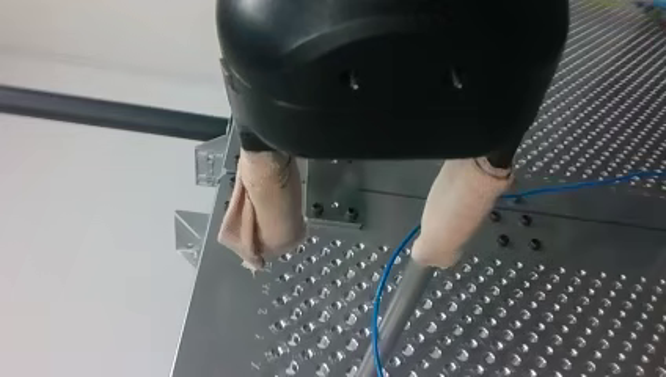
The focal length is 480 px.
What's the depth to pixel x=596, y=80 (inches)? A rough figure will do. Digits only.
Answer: 28
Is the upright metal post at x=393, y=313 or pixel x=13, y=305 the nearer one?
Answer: upright metal post at x=393, y=313
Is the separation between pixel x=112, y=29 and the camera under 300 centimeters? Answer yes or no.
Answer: yes
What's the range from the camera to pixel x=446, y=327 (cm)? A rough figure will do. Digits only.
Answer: 36
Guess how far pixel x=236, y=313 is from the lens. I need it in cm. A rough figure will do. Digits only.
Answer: 33
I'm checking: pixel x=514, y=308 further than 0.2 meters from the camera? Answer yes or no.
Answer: yes
